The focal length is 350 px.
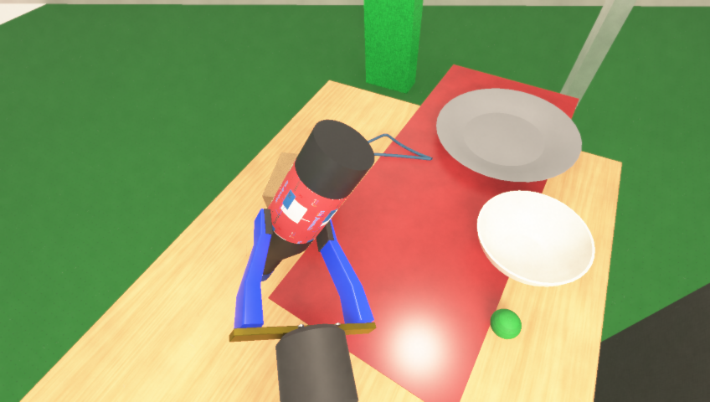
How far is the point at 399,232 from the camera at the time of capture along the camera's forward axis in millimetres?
566

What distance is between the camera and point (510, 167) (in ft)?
2.075

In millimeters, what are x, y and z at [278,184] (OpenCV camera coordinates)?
(-114, -24, 515)

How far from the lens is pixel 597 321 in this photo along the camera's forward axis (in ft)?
1.536

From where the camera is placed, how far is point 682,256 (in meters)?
1.485

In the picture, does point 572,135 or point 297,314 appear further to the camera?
point 572,135

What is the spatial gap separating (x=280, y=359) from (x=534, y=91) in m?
0.772

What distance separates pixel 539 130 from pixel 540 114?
41 millimetres

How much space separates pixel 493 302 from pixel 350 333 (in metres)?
0.259

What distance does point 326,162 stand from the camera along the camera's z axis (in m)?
0.278

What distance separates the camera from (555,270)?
499 mm

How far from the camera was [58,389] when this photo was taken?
45.0 cm

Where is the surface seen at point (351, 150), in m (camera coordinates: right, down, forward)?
(-0.003, -0.043, 0.296)

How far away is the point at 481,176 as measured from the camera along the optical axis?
629 millimetres

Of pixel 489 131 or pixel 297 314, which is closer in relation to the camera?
pixel 297 314

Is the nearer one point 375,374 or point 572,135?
point 375,374

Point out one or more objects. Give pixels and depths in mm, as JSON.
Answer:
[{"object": "plate", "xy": [509, 135], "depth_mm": 685}, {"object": "ball", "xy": [506, 323], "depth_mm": 434}, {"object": "bowl", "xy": [535, 239], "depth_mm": 541}, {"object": "bottle", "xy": [316, 188], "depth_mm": 296}]

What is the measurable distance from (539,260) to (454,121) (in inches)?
12.69
